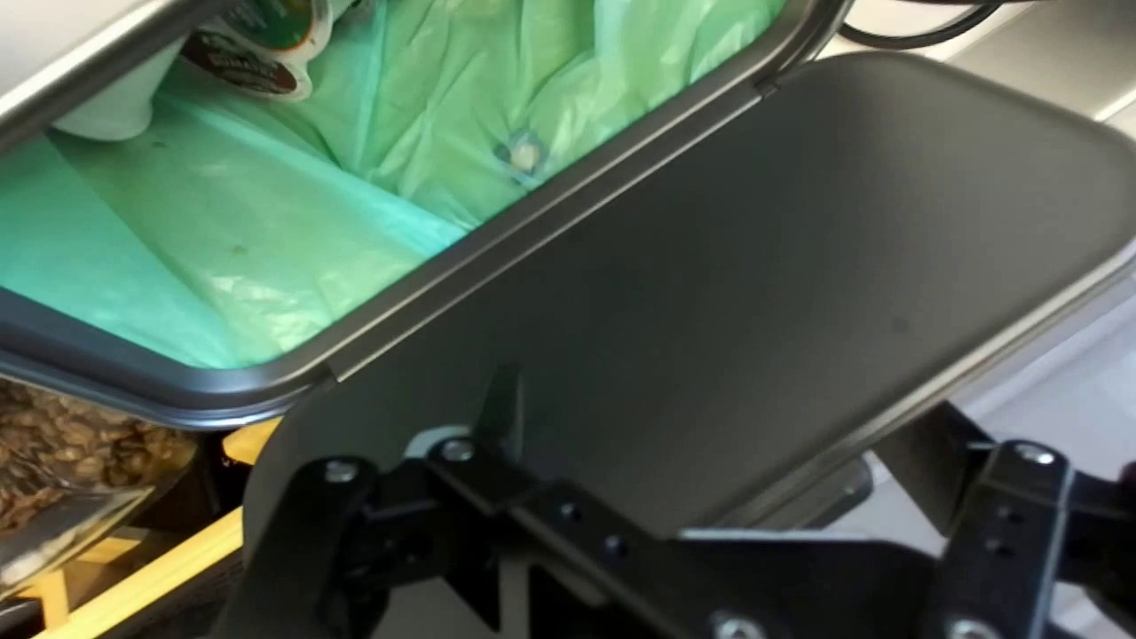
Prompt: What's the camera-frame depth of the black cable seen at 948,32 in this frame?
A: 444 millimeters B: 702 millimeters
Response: A: 444 millimeters

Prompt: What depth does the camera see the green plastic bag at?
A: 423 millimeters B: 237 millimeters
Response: B: 237 millimeters

